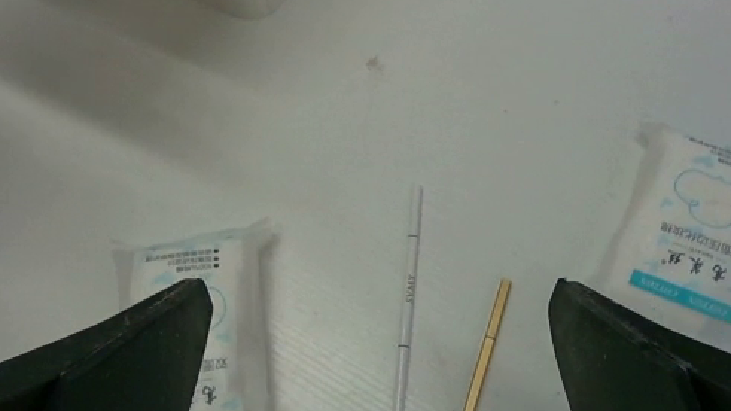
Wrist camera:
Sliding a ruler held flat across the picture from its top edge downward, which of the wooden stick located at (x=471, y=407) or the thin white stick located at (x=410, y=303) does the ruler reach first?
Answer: the thin white stick
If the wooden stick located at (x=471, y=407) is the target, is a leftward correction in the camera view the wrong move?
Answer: yes
